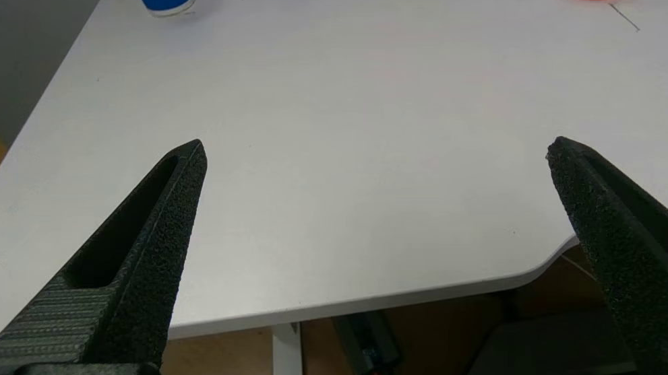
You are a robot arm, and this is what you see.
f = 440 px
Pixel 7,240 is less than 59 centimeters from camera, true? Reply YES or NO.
YES.
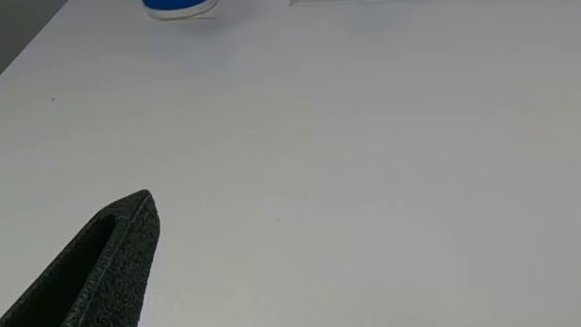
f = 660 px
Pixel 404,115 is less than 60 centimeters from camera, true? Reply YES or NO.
YES.
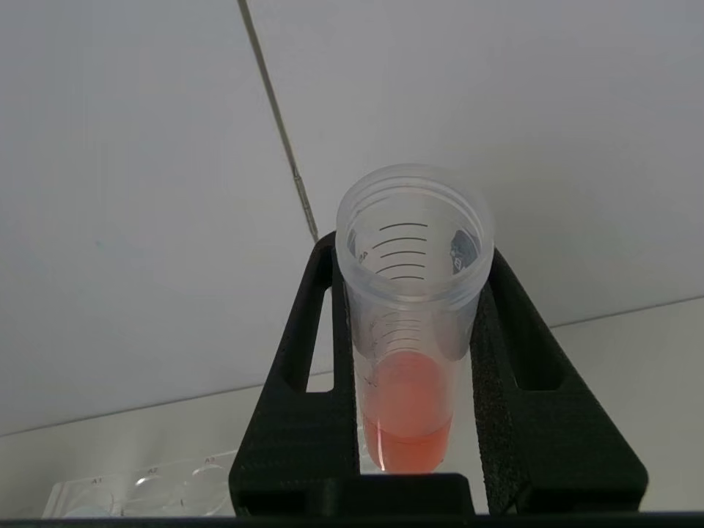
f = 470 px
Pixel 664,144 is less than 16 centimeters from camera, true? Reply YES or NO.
NO.
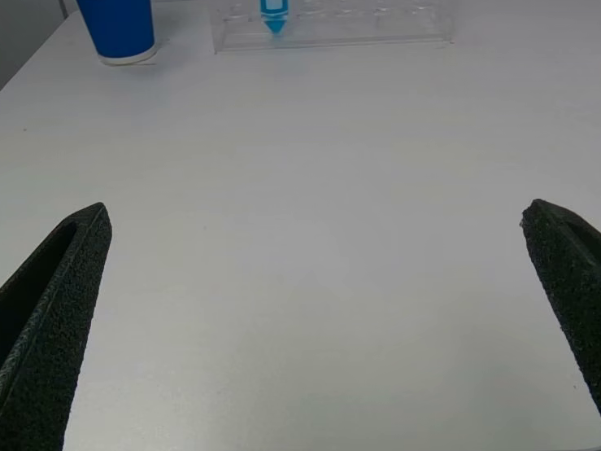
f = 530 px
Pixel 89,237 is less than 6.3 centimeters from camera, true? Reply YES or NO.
NO.
